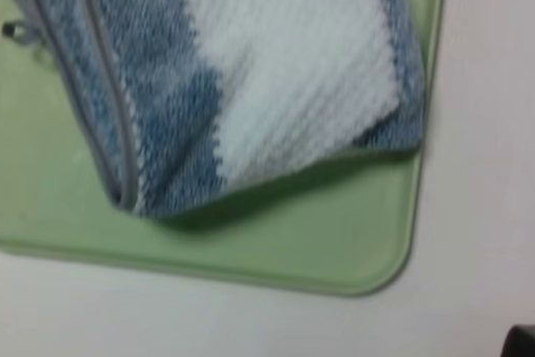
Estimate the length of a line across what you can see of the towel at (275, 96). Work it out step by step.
True span ~ 18.2 cm
Endpoints: (69, 96), (424, 96)
Span in the image = 424 - 69 = 355 px
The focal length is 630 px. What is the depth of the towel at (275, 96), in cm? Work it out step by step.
Distance = focal length * true span / span in the image = 630 * 18.2 / 355 = 32.3 cm
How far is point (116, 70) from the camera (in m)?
0.301
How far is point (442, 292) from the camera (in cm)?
36.4
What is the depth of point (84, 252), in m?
0.381
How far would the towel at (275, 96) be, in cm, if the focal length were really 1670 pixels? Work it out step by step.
Distance = focal length * true span / span in the image = 1670 * 18.2 / 355 = 85.6 cm
